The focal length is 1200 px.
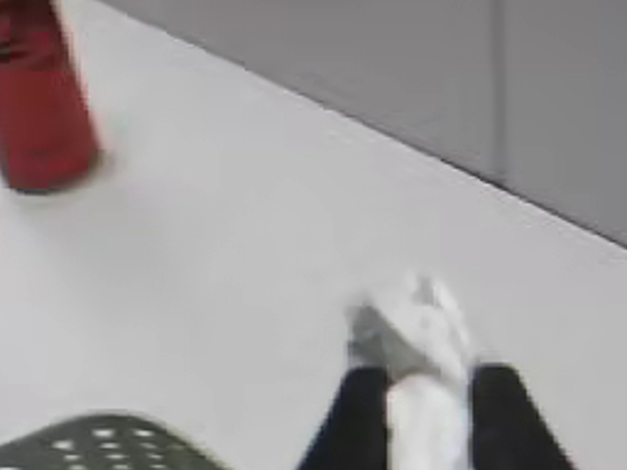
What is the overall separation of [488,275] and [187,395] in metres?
0.144

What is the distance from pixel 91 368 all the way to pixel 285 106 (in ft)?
0.632

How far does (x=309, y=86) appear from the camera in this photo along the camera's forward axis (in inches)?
26.18

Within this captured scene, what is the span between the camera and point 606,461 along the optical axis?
465 mm

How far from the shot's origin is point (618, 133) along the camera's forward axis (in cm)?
51.0

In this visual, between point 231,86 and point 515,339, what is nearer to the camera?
point 515,339

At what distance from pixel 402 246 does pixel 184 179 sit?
0.424 ft

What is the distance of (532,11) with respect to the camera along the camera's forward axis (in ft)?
1.643

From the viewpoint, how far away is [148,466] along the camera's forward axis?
36.2cm

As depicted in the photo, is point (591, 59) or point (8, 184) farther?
point (8, 184)

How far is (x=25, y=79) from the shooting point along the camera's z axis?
594 mm

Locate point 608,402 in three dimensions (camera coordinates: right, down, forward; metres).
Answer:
(0.121, 0.069, 0.485)

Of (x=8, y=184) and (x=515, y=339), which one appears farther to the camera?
(x=8, y=184)

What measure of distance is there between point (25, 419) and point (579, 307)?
0.243 m

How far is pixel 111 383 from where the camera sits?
53.8cm

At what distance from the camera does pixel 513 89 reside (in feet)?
1.777

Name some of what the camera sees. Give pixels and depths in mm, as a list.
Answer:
- red can (8, 45): 579 mm

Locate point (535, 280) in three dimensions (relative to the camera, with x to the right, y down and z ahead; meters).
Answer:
(0.101, 0.021, 0.539)
